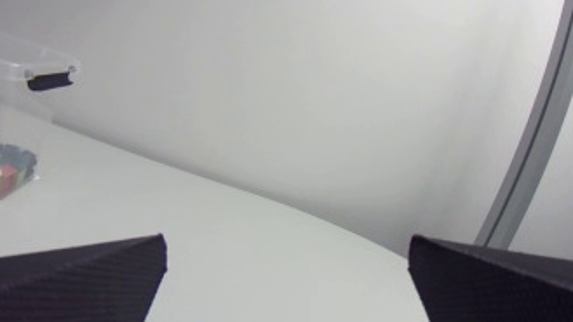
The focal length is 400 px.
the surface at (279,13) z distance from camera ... 74 centimeters.
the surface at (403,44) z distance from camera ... 79 centimeters.
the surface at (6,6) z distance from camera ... 66 centimeters.
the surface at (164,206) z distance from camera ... 59 centimeters.
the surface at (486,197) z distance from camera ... 92 centimeters.
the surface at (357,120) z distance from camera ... 82 centimeters.
